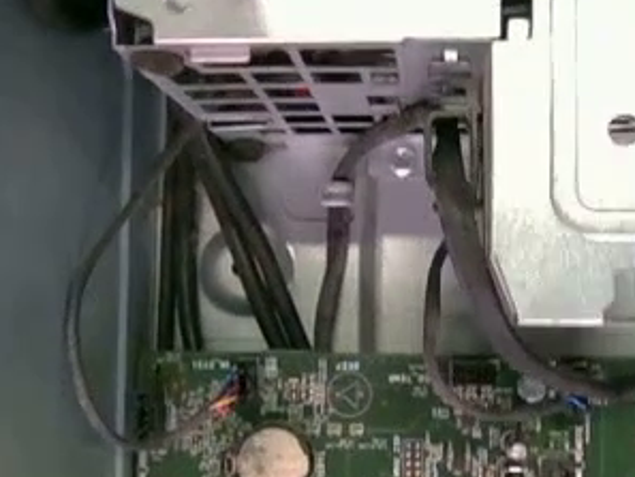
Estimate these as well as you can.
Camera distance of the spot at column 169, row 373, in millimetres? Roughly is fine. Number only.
241
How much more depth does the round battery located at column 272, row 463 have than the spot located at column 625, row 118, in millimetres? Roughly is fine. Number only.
77
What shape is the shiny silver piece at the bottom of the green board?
Round, like a coin
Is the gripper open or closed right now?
I can't tell, because no gripper fingers are clearly visible in the photo.
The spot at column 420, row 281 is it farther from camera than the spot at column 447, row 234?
Yes
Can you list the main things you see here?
I see a green circuit board with a round battery, several dark cables, a silver metal housing with a vented grille, and a metal case.
